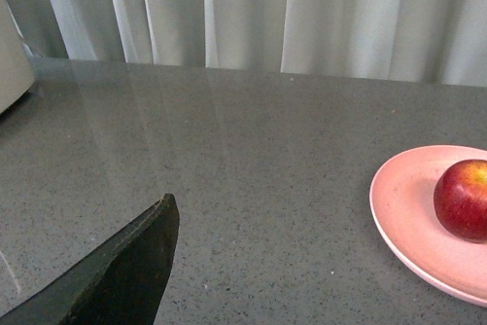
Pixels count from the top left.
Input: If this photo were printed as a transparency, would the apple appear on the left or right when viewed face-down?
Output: left
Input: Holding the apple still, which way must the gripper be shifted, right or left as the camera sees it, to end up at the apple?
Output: right
